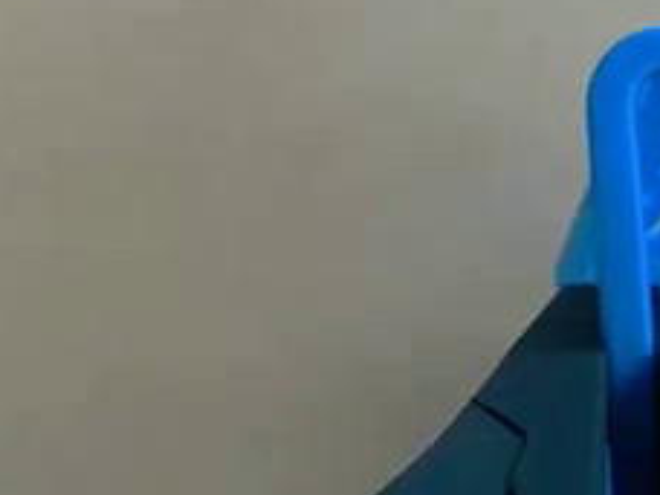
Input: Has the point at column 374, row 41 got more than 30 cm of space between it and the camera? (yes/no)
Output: no
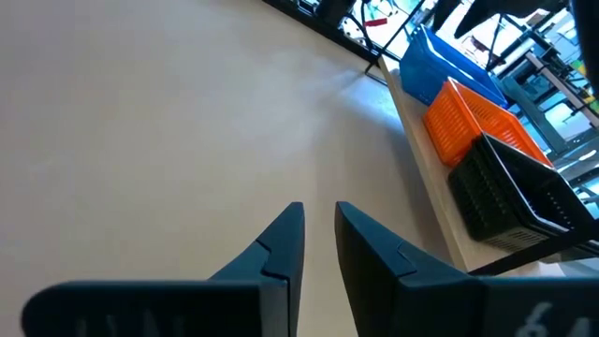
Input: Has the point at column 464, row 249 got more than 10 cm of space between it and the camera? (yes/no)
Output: yes
